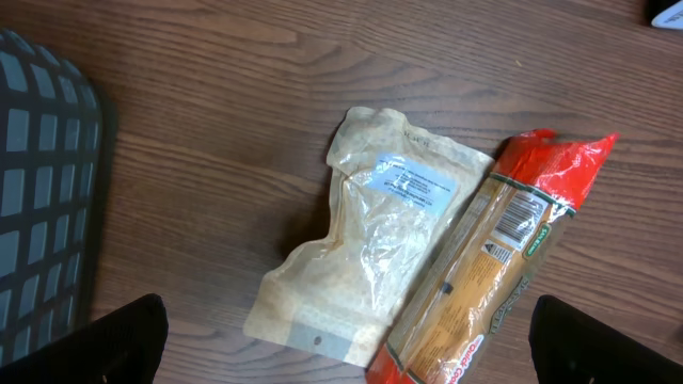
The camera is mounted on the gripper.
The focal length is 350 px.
(1) the camera and pixel <160, 239> more than 0.15 meters apart? Reply YES or NO.
Solution: YES
(2) Where along the depth axis is pixel <588, 304>, counting from the camera (m)? A rough figure will do.
Solution: 0.34
(3) Pixel <535, 258> nearer to the lens than pixel <650, 186>? Reply YES or NO.
Solution: YES
(4) What's the z-distance of pixel <265, 205> from the camera (m)? A rough figure will do.
Solution: 0.32
(5) From where this photo was taken, how far away is pixel <123, 302> (m)? A rough figure will do.
Solution: 0.33
(6) Report the depth value at pixel <24, 191>. Report lengths in m. A rough figure will do.
Solution: 0.20
